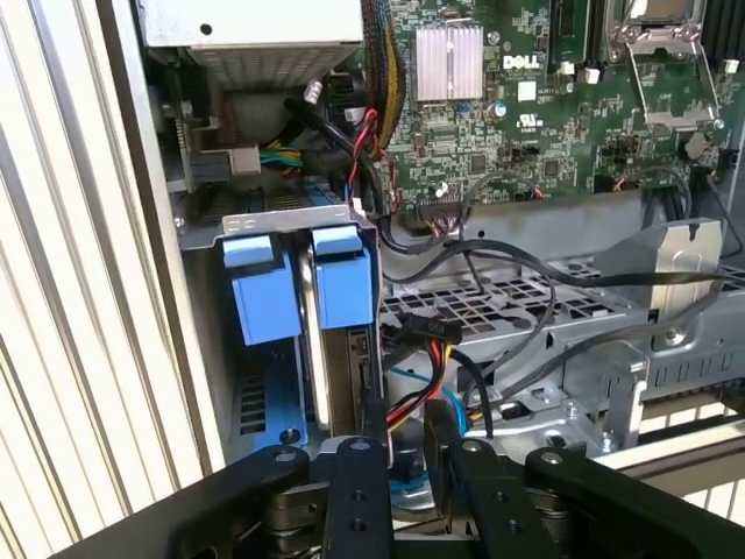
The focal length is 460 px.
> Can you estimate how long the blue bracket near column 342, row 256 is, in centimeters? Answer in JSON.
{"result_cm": 3.9}
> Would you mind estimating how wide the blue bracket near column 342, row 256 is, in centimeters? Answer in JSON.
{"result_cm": 2.0}
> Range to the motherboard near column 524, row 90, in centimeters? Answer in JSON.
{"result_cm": 30.8}
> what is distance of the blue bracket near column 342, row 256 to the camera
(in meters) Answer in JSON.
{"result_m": 0.174}
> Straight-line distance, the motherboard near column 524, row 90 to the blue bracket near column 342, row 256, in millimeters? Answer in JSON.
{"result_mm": 213}
